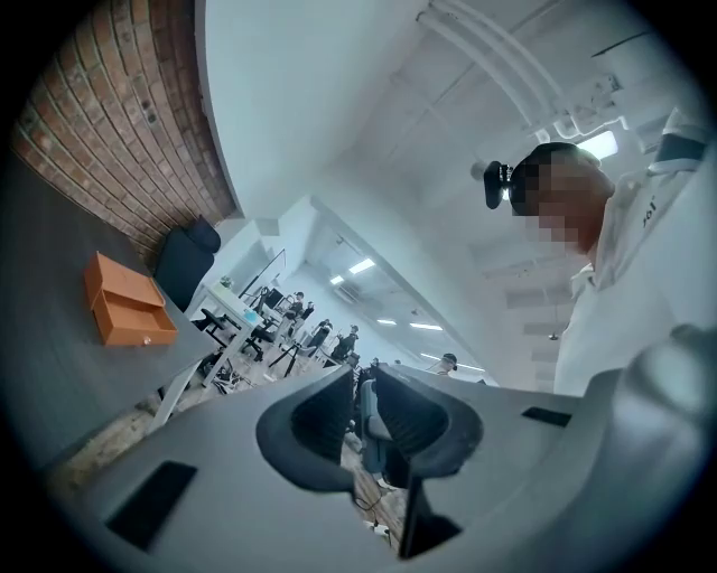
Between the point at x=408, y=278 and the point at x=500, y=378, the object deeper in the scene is the point at x=500, y=378.
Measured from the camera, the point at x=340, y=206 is 1.73 m away.
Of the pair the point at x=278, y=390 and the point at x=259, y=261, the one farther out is the point at x=259, y=261.
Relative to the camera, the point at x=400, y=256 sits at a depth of 1.96 m.
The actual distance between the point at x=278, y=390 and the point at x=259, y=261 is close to 2.60 m.
